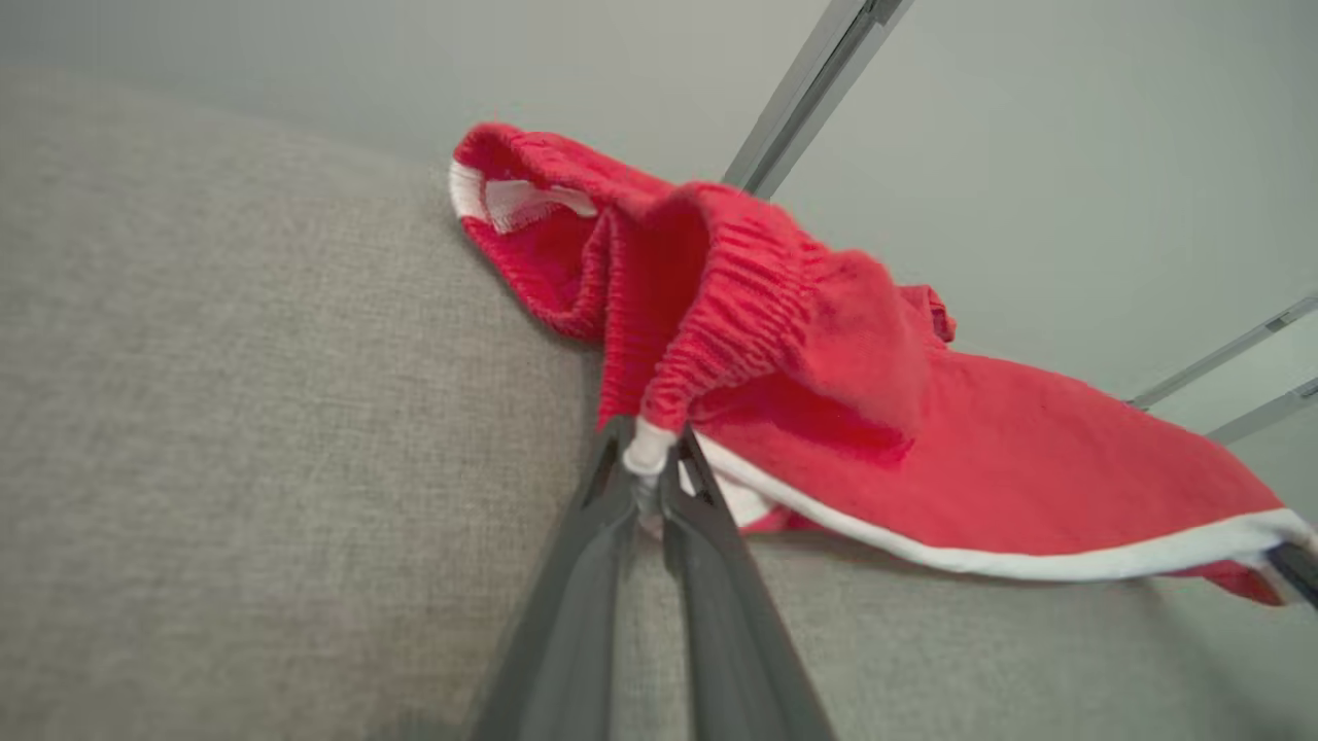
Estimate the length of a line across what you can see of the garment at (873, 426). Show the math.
True size ≈ 29.2 cm
Edge pixels: (454, 206), (1151, 573)
Apparent size = √((1151 - 454)² + (573 - 206)²) = 788 px
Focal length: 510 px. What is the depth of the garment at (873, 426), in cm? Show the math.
Depth = focal length · true size / apparent size = 510 · 29.2 / 788 = 18.9 cm
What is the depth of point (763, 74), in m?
0.443
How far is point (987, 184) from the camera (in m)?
0.576
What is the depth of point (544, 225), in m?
0.169
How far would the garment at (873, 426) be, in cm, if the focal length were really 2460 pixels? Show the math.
Depth = focal length · true size / apparent size = 2460 · 29.2 / 788 = 91.2 cm
